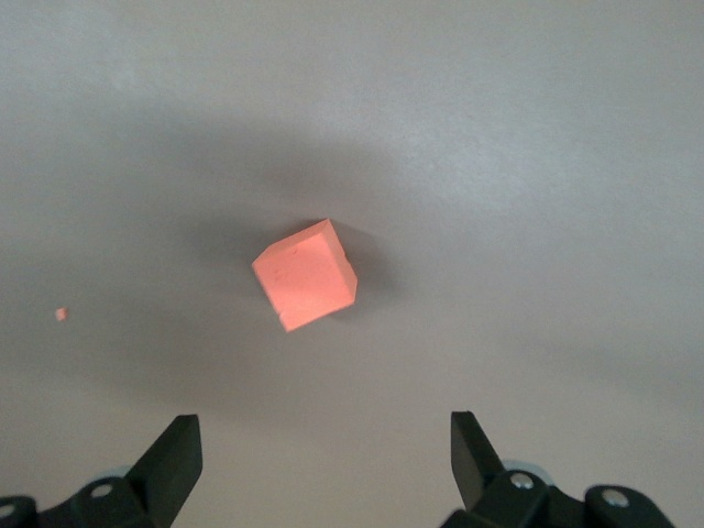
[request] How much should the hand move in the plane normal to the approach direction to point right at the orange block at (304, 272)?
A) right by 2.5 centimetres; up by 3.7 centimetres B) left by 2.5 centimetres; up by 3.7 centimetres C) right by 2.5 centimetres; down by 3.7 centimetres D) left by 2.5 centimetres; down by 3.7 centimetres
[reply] B
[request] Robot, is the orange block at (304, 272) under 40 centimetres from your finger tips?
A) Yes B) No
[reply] A
